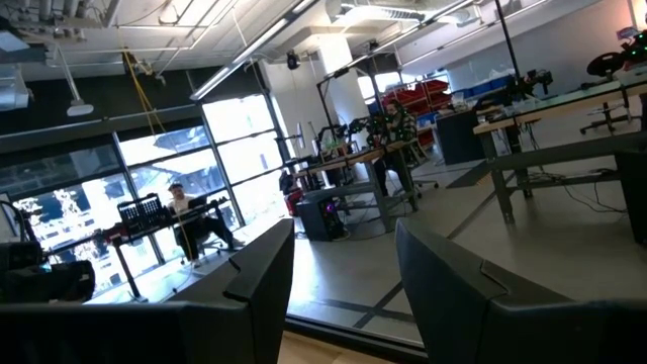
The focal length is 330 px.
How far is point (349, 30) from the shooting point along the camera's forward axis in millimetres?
5867

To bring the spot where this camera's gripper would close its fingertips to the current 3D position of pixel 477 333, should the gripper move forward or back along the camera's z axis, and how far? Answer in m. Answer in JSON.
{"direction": "back", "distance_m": 0.045}

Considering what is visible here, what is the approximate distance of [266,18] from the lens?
474.0cm

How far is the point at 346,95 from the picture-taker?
16.999 ft

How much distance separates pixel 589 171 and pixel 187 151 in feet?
17.279

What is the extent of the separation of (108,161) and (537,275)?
17.746ft

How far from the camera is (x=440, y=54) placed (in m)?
5.479

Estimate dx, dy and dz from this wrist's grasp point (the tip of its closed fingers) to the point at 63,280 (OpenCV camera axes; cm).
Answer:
(-41.5, 13.6, 39.9)

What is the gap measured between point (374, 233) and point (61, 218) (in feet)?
13.950

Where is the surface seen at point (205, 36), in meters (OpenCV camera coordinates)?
(-1.688, -2.092, 4.749)

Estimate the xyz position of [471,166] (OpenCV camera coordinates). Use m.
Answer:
(2.174, -0.219, 4.786)

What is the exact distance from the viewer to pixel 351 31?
231.46 inches

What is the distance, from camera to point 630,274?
1.717m

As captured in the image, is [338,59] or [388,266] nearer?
[388,266]

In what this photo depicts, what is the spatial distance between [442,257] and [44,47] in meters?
4.863

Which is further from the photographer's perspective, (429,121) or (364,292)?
(429,121)

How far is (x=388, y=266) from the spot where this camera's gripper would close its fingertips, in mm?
2705

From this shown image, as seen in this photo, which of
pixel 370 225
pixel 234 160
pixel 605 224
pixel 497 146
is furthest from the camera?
pixel 234 160

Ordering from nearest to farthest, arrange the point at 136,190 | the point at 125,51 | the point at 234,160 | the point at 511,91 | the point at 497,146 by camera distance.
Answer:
the point at 511,91 → the point at 497,146 → the point at 125,51 → the point at 136,190 → the point at 234,160

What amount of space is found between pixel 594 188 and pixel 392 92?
127.22 inches

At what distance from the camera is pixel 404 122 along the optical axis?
163.90 inches

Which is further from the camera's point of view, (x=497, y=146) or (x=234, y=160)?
(x=234, y=160)

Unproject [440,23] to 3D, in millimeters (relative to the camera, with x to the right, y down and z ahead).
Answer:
(1955, -2611, 5428)

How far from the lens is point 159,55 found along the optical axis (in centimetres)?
483.2

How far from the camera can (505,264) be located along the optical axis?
7.094 ft

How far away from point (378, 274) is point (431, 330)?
263.9 centimetres

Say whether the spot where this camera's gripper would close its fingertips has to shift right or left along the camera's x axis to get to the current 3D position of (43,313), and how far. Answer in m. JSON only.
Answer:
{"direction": "left", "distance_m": 0.040}
